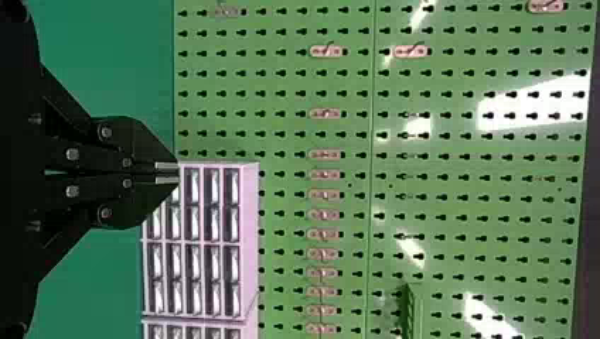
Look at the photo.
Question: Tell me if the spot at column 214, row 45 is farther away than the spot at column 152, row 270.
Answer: yes

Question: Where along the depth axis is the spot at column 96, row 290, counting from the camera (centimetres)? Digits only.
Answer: 53.0

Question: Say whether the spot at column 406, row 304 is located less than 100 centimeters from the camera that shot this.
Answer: yes

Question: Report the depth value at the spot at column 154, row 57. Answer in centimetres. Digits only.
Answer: 68.0

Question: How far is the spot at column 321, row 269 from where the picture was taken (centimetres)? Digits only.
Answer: 77.3

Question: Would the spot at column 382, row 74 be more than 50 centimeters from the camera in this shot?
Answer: yes

